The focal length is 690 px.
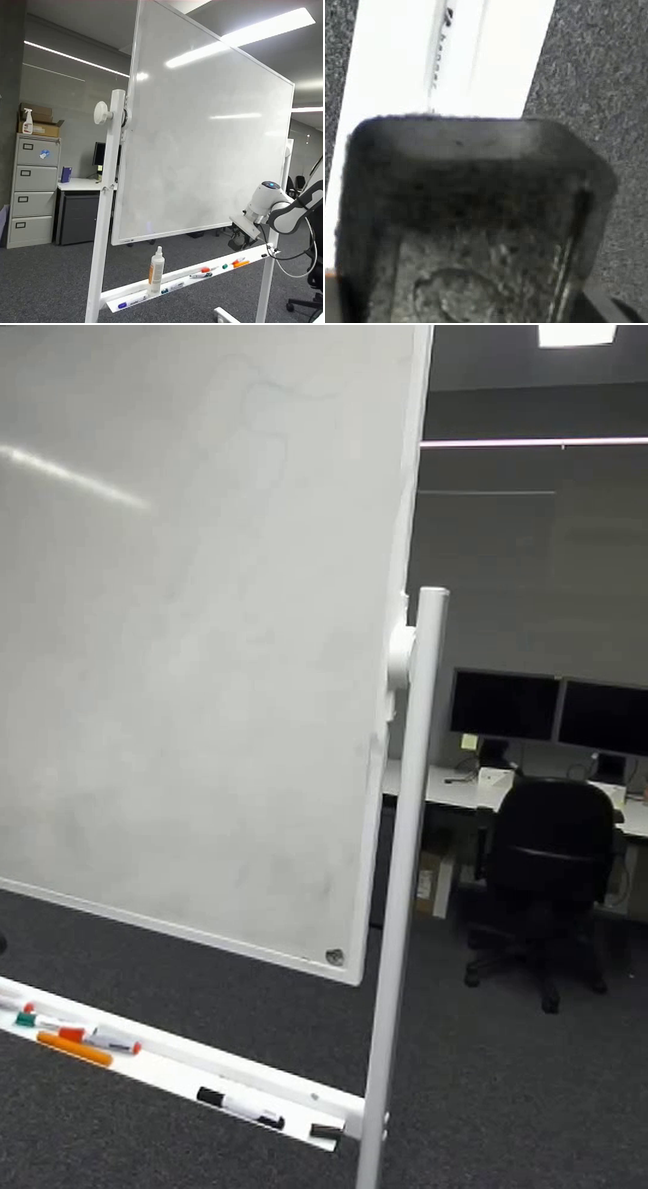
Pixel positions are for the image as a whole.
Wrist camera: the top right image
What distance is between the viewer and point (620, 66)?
161.4 cm

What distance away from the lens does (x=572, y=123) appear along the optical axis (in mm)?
1605

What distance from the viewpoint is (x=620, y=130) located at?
1.703 metres

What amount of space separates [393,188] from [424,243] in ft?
0.044

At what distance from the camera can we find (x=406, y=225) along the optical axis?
133 millimetres

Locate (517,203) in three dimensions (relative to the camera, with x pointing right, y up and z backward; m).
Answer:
(0.006, -0.008, -0.139)

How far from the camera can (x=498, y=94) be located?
356 mm

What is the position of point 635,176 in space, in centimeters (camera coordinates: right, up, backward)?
(34.4, -4.2, -181.1)

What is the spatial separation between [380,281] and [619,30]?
1488 mm

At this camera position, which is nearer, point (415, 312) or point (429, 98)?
point (415, 312)

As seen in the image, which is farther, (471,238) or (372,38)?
(372,38)

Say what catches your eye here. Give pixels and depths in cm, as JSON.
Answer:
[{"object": "black whiteboard eraser", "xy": [468, 265], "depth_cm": 14.0}]

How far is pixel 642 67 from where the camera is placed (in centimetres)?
165.5

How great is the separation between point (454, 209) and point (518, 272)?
0.067ft

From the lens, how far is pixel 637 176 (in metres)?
1.816

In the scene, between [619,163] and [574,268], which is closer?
[574,268]

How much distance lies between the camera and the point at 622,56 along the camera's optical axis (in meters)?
1.605
